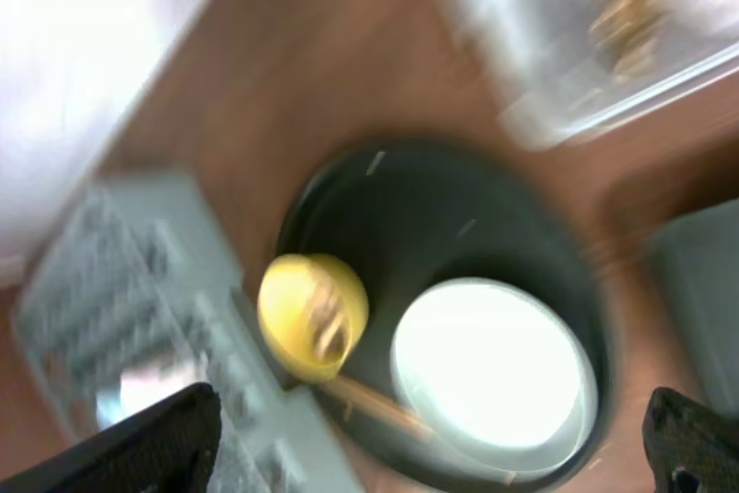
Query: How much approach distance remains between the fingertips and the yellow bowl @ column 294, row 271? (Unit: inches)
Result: Approx. 13.2 inches.
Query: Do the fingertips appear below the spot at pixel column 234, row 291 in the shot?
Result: Yes.
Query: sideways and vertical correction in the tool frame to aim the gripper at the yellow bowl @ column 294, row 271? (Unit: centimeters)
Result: Left by 14.3 centimeters, then down by 14.6 centimeters.
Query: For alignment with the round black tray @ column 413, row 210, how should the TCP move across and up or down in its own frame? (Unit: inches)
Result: Left by 0.7 inches, then down by 2.6 inches.
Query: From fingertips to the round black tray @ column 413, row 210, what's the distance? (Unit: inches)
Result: Approx. 12.4 inches.
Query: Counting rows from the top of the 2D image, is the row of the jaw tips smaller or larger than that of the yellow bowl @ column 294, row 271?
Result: Larger.
